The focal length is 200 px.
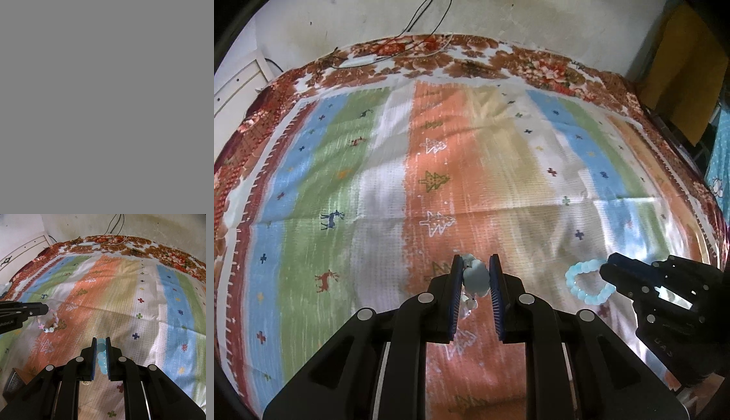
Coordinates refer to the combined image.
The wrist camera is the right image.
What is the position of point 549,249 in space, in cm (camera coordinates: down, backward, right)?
(4.6, -23.5, 9.3)

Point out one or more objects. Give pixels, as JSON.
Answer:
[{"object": "blue bracelet", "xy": [584, 280]}]

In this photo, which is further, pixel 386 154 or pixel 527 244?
pixel 386 154

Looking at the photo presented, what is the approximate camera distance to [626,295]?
11.2cm

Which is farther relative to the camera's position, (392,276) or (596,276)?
(596,276)

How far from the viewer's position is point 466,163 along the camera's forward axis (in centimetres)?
29.2

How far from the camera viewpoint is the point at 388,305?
17.2 centimetres

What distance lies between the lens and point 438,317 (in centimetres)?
7.1

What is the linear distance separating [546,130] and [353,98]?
0.468 meters

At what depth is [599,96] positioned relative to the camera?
2.094ft

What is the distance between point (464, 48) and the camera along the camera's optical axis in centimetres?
56.0

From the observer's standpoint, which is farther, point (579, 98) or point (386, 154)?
point (579, 98)

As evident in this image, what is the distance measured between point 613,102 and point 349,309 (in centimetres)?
110.4

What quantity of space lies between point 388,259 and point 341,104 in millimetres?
414

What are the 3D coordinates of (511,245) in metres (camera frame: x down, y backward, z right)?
(0.039, -0.231, 0.042)

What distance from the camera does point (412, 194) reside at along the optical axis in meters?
0.249

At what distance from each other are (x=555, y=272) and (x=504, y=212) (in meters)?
0.100

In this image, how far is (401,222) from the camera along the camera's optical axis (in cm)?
22.6
